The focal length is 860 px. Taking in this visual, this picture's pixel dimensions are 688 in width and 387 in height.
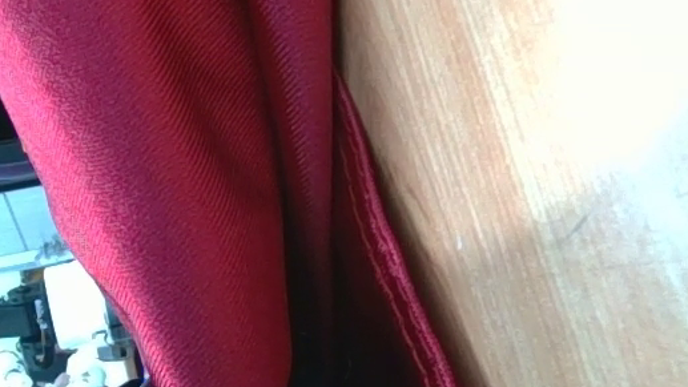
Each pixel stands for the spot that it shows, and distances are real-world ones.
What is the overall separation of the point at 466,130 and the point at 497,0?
15 millimetres

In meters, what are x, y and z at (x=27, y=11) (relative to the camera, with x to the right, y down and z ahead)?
(-0.038, -0.022, 0.101)

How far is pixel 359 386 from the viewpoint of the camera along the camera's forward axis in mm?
130

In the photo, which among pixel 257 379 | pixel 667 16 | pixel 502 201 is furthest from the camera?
pixel 257 379

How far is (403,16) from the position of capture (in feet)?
0.324

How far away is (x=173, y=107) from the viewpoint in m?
0.105

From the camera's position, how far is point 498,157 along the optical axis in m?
0.083

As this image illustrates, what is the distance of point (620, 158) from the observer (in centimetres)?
6.5

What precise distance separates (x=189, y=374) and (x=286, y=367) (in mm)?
15

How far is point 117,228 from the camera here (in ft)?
0.341

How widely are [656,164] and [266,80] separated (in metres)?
0.062

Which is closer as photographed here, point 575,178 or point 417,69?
point 575,178

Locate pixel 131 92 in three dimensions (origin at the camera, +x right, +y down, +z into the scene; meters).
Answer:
(-0.026, -0.012, 0.103)

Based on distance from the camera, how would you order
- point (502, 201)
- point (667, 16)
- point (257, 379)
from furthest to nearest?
point (257, 379) → point (502, 201) → point (667, 16)

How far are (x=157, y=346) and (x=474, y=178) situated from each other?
4.5cm

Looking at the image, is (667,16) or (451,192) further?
(451,192)

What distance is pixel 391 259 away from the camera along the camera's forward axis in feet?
0.362

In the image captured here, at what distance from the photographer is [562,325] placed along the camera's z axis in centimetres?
7.6

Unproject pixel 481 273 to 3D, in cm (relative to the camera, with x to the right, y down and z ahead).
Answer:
(1.4, 0.8, 9.0)

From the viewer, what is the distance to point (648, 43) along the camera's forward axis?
0.200 ft

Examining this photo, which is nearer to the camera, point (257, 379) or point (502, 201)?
point (502, 201)
